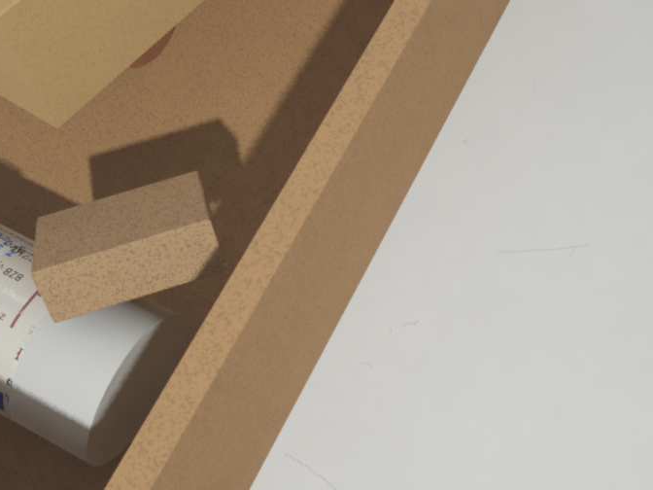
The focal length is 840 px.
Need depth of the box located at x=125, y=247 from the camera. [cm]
33.5 centimeters
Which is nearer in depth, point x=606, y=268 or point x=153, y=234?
point x=153, y=234
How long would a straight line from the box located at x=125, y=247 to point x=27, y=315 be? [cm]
6.1 centimeters
